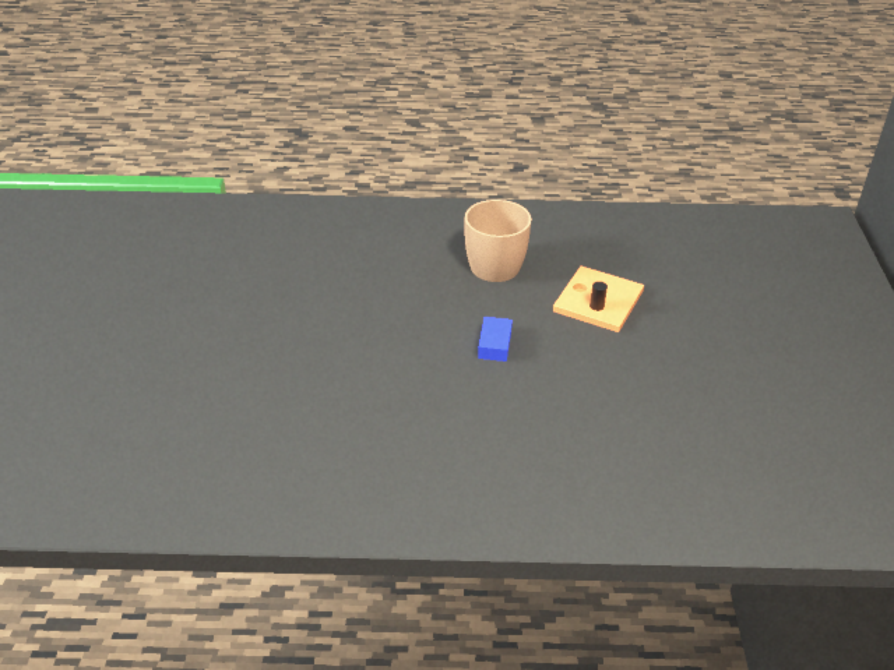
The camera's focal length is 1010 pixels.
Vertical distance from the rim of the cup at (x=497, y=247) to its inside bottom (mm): 72
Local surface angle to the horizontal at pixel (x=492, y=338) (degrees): 0
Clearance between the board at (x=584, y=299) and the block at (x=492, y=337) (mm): 64
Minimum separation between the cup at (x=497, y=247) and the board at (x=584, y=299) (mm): 63
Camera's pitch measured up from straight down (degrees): 49
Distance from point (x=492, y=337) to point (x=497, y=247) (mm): 124
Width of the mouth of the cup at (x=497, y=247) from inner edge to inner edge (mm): 76
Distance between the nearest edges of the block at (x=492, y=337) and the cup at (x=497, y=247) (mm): 85
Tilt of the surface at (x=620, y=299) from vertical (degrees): 90
